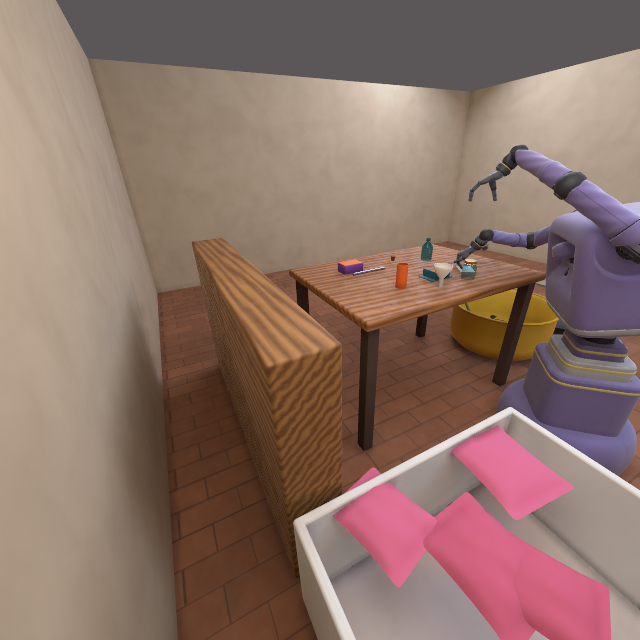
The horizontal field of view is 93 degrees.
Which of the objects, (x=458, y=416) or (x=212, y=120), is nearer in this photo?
(x=458, y=416)

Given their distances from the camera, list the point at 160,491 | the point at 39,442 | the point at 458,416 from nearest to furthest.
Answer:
the point at 39,442
the point at 160,491
the point at 458,416

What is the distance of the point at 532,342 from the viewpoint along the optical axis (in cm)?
212.5

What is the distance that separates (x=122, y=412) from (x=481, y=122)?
587.4 centimetres

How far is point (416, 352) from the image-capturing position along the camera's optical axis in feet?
7.92

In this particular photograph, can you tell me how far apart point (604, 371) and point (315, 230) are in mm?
3724

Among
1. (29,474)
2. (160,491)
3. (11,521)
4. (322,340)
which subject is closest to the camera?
(11,521)

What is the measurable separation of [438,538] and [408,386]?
4.153ft

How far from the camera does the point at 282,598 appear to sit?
106.4 cm

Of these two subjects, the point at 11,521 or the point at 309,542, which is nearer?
the point at 11,521

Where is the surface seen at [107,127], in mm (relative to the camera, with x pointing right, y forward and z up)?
(-2072, 2962, 1877)

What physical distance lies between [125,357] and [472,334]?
2202mm

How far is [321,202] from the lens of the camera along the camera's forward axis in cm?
431.9

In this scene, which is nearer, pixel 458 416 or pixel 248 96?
pixel 458 416

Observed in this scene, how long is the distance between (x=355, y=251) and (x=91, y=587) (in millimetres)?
4737

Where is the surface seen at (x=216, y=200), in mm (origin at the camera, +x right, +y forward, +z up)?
(-1262, 3703, 1457)

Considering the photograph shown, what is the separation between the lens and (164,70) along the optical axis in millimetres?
3037

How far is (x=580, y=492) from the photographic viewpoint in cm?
104.0

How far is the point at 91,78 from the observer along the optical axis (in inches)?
105.19

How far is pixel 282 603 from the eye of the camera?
105.2cm

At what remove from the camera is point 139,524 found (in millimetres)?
896

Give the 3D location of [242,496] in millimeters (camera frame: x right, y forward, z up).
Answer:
(-358, 1401, -814)

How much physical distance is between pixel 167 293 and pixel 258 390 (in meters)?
3.43
